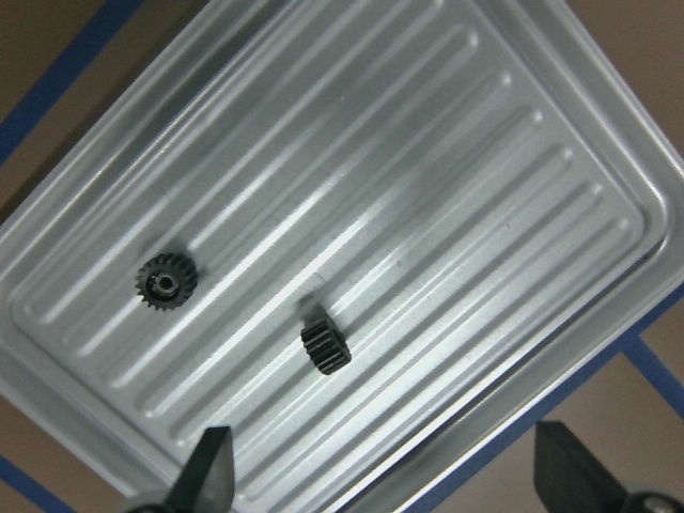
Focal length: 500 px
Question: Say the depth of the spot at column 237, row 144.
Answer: Estimated at 192 mm.

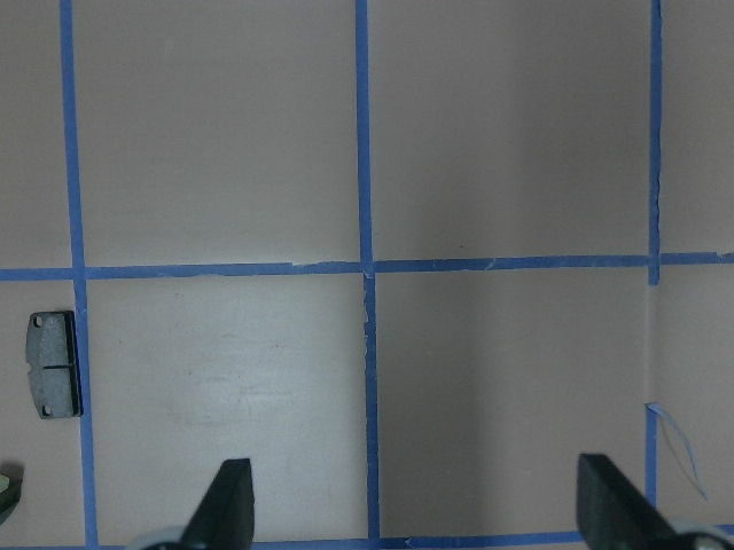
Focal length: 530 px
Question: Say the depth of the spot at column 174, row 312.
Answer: Estimated at 443 mm.

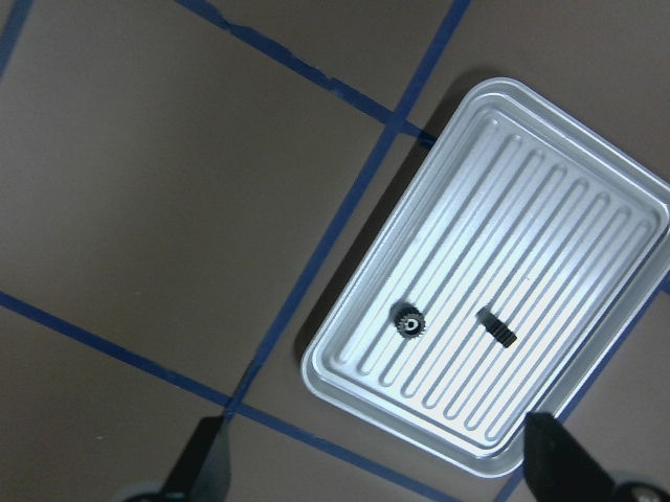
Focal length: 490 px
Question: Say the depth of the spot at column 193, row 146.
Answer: Estimated at 324 mm.

